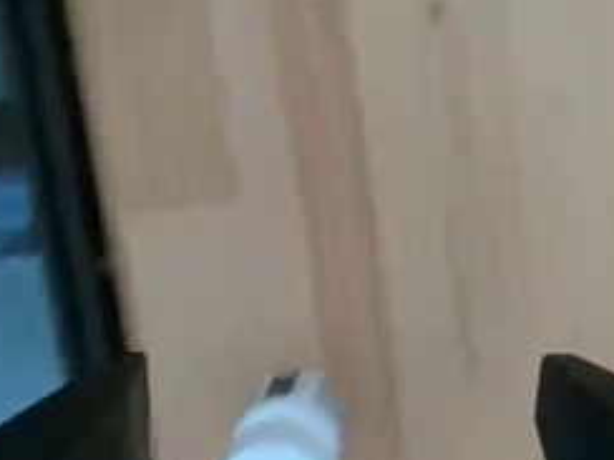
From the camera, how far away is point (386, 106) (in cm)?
27.6

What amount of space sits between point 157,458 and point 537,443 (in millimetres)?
221

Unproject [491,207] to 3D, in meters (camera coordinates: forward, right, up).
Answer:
(0.276, 0.062, 0.008)

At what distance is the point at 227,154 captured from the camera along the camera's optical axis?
285mm

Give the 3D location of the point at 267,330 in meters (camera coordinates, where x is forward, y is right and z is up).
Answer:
(0.291, -0.014, -0.036)

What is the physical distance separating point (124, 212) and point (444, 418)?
13.5cm

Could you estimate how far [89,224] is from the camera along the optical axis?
0.29m

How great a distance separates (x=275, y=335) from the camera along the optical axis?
290 mm

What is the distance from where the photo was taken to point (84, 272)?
287 mm

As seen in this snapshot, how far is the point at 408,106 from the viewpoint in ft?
0.90

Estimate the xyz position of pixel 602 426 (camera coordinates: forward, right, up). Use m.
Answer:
(0.085, 0.030, -0.020)

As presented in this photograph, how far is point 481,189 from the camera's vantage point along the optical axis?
0.903 ft

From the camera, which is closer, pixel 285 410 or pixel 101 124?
pixel 285 410

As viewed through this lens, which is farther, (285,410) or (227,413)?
(227,413)

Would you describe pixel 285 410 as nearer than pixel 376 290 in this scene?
Yes

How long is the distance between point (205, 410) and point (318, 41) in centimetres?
13.8

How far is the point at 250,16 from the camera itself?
0.914 feet

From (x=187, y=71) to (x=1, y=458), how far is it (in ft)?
0.75

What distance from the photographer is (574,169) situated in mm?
271

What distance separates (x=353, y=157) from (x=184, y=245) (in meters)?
0.07

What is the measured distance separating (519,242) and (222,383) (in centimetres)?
11.6
